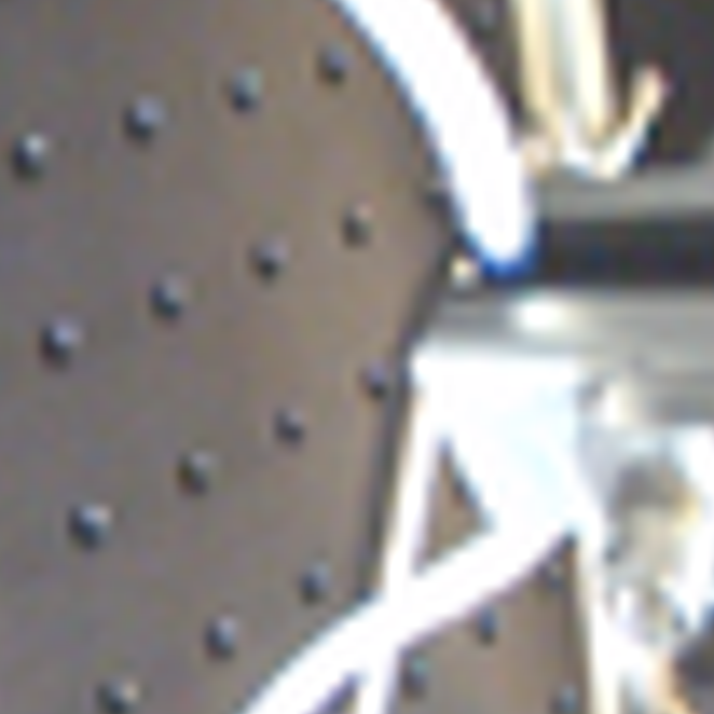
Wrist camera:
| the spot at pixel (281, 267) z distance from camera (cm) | 29 |
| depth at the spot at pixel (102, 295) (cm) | 26 |
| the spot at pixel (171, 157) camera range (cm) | 27 |
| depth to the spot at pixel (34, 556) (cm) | 25 |
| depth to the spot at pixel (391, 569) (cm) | 31 |
